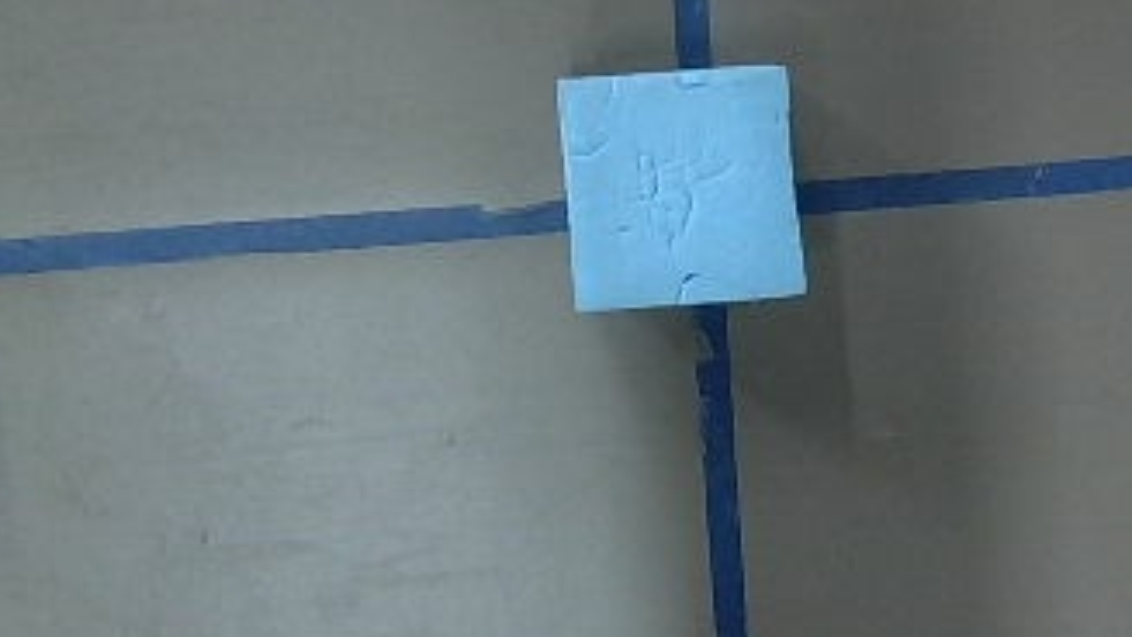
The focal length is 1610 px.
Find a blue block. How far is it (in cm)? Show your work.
Pixel: (680, 154)
Endpoints: (672, 74), (691, 302)
Apparent span = √((691 - 672)² + (302 - 74)²) = 229 px
Actual span ≈ 5.9 cm
Distance = focal length × actual span / apparent span = 1610 × 5.9 / 229 = 41.5 cm
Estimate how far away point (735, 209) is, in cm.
41.4
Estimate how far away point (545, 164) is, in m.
0.466
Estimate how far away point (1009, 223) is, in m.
0.484
